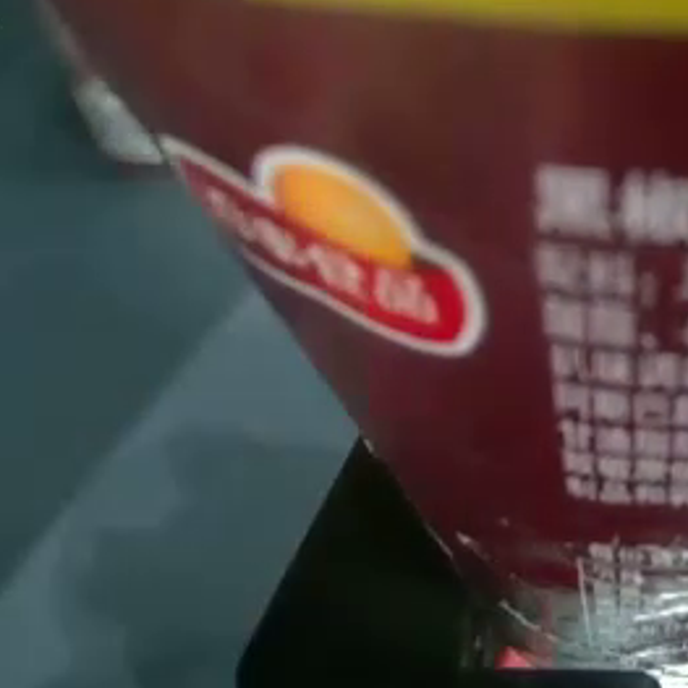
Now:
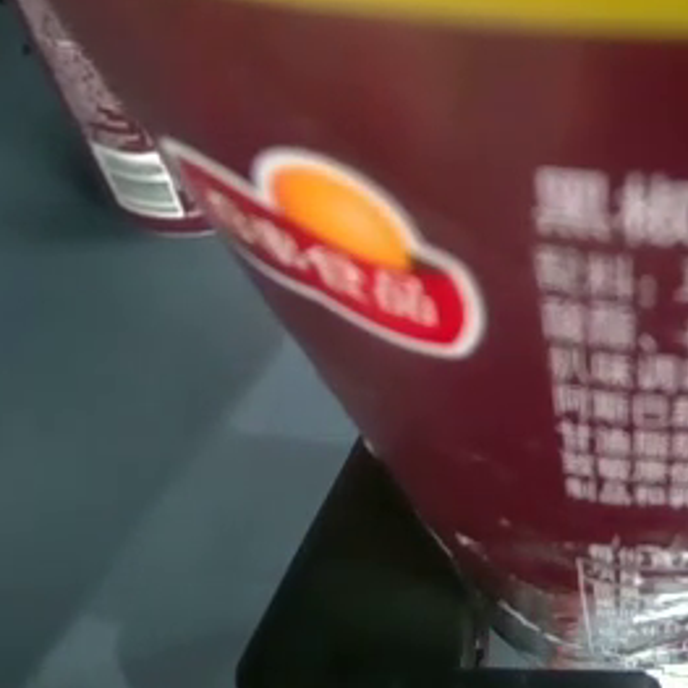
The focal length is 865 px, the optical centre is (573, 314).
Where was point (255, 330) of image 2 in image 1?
[227, 274]
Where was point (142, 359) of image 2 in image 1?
[117, 297]
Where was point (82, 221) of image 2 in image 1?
[68, 168]
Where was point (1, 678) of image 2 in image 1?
out of view
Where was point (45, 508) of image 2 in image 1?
[15, 431]
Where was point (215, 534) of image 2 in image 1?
[176, 461]
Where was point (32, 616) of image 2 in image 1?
out of view
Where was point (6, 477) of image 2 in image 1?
out of view
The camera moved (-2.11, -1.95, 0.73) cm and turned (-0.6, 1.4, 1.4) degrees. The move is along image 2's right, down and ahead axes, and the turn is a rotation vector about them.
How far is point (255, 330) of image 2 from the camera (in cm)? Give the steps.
Same point in image 1: (227, 274)
Lens distortion: small
With the camera's turn undone = (227, 274) rotated by (0.6, -1.4, -1.4) degrees = (201, 273)
Parallax in y = 273 - 330 = -57 px
Pixels from centre = 273 - 314 = -41 px
Depth = (focal length * move down - pixels from centre * move ahead) / parallax = (865 * (-1.95) - (-41) * 0.73) / (-57) = (-1686.75 - (-29.93)) / (-57) = -1656.82 / (-57) = 29.1 cm
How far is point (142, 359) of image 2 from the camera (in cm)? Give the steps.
Same point in image 1: (117, 297)
Lens distortion: small
With the camera's turn undone = (117, 297) rotated by (0.6, -1.4, -1.4) degrees = (89, 299)
Parallax in y = 299 - 359 = -60 px
Pixels from centre = 299 - 314 = -15 px
Depth = (focal length * move down - pixels from centre * move ahead) / parallax = (865 * (-1.95) - (-15) * 0.73) / (-60) = (-1686.75 - (-10.95)) / (-60) = -1675.8 / (-60) = 27.9 cm
